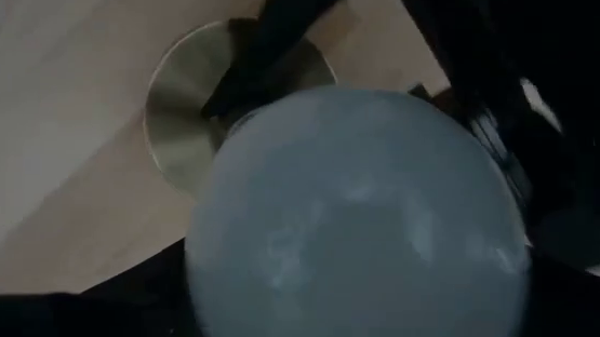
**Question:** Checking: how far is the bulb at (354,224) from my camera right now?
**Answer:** The distance between the lens and the bulb at (354,224) is 6.2 cm.

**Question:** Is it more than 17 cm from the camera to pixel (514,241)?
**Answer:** no

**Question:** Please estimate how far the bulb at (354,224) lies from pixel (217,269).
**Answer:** The straight-line distance between the bulb at (354,224) and pixel (217,269) is 2.8 cm.

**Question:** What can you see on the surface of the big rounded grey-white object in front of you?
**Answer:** Pale, blurry glossy reflections

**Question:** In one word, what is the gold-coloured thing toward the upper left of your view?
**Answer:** Disc

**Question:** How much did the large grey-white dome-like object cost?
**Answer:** I can't tell its price from the photo.

